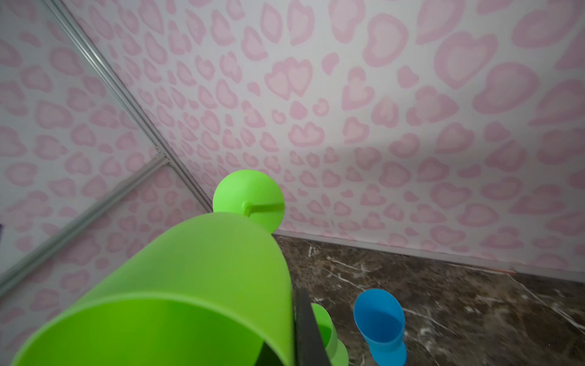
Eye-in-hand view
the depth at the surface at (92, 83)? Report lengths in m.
0.631m, roughly.
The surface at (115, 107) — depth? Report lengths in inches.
It's roughly 26.8in from the lens.
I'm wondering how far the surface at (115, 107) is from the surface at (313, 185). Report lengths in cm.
69.9cm
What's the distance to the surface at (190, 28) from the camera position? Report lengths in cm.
The depth is 47.1cm.
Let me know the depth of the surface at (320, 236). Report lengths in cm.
The depth is 74.0cm.
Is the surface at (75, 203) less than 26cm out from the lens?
no
